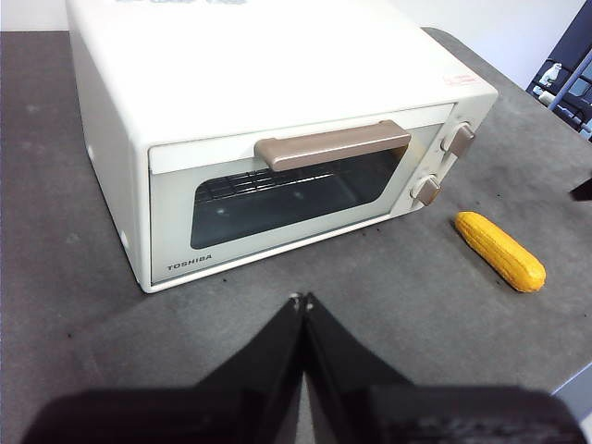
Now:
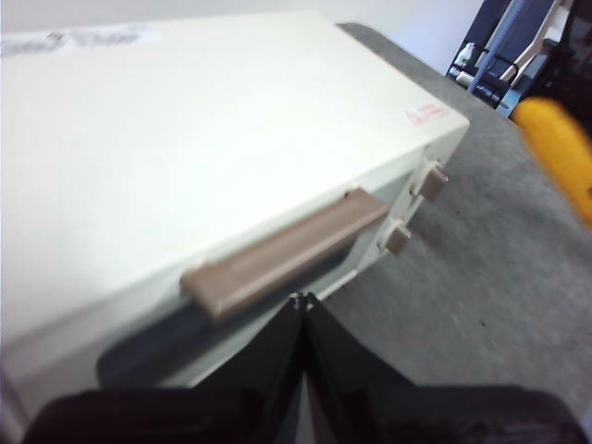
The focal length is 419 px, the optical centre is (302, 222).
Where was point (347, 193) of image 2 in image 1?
[381, 121]
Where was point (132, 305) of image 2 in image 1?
[224, 151]
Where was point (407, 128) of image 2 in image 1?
[440, 86]
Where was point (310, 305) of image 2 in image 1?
on the gripper
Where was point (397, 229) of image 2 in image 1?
[428, 181]
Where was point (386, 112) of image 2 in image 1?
[426, 73]
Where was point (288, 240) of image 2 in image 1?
[329, 137]
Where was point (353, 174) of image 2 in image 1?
[387, 107]
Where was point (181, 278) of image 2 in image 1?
[256, 143]
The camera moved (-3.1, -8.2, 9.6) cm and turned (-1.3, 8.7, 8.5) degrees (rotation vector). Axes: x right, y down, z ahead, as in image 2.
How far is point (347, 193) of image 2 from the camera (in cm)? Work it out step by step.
Same point in image 1: (381, 121)
Lens distortion: small
Without the rotation = (381, 121) rotated by (1.3, -8.7, -8.5) degrees = (301, 107)
Disparity in y = 107 − 193 = -86 px
Pixels from centre = 107 − 222 = -115 px
Depth = (focal length × move down − pixels from centre × move ahead) / disparity = (419 × (-8.2) − (-115) × 9.6) / (-86) = (-3435.8 − (-1104)) / (-86) = -2331.8 / (-86) = 27.1 cm
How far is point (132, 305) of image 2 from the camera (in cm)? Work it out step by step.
Same point in image 1: (224, 151)
Lens distortion: small
Without the rotation = (224, 151) rotated by (1.3, -8.7, -8.5) degrees = (144, 156)
Disparity in y = 156 − 305 = -149 px
Pixels from centre = 156 − 222 = -66 px
Depth = (focal length × move down − pixels from centre × move ahead) / disparity = (419 × (-8.2) − (-66) × 9.6) / (-149) = (-3435.8 − (-633.6)) / (-149) = -2802.2 / (-149) = 18.8 cm
